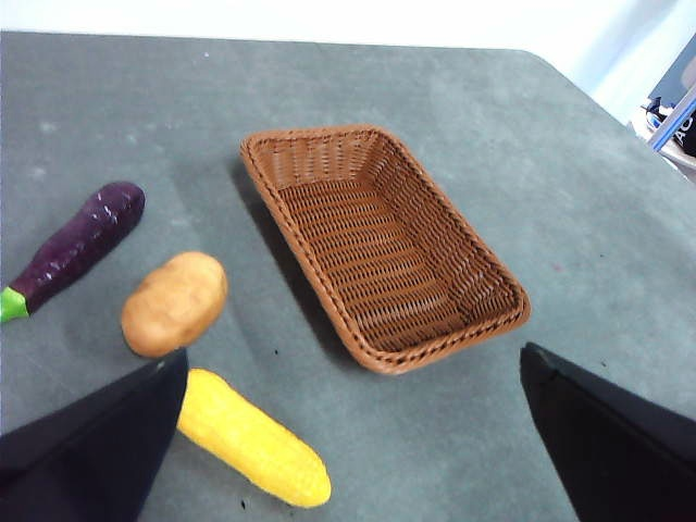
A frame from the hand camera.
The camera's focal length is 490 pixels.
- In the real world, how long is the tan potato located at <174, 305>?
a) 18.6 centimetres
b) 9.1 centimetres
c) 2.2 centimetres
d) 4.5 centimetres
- b
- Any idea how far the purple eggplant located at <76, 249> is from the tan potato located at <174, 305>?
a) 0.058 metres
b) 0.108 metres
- b
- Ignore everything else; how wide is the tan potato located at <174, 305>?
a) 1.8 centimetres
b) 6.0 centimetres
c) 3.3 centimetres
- b
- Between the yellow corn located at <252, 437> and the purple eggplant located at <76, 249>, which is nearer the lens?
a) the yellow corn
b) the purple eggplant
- a
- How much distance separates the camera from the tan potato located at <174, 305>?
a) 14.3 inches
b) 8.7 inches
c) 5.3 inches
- a
